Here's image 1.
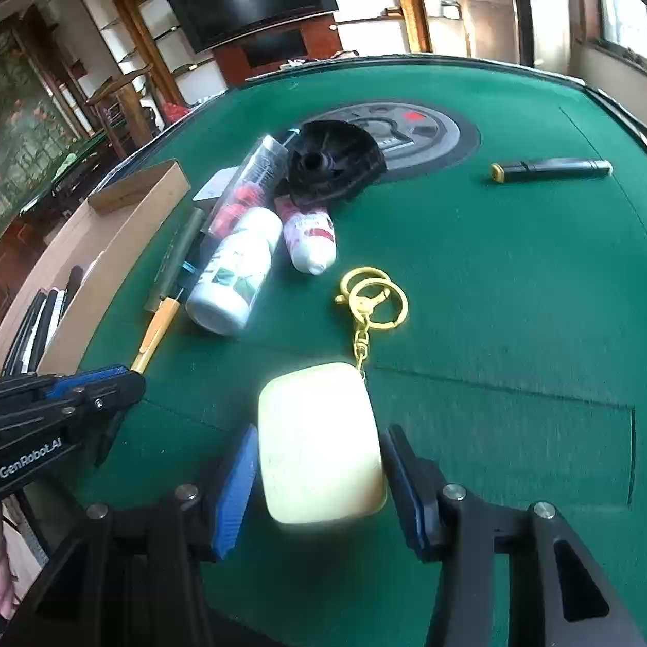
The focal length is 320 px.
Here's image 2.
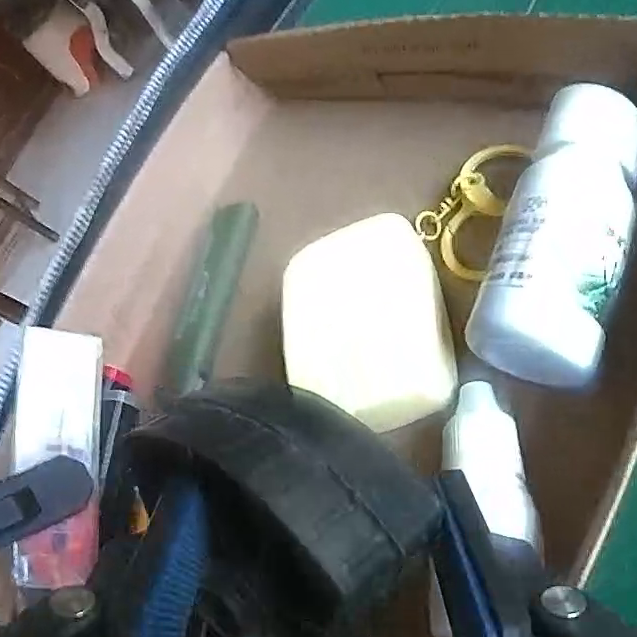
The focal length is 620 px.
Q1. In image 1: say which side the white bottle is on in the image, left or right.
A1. left

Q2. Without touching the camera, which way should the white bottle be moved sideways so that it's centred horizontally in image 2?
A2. left

